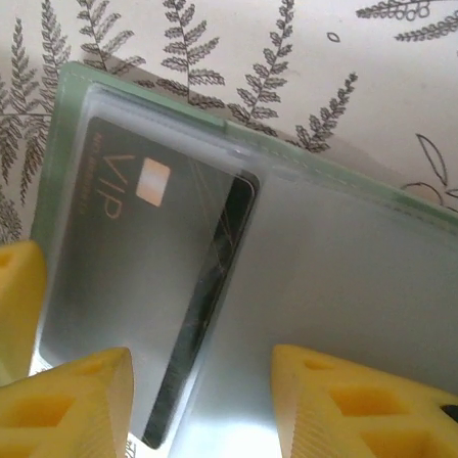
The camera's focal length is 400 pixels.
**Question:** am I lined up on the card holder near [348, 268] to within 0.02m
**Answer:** Nope

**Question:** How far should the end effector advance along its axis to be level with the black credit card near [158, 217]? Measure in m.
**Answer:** Still 0.031m.

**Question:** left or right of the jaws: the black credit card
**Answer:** Should be left.

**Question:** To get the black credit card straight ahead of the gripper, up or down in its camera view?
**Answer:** In the picture, up.

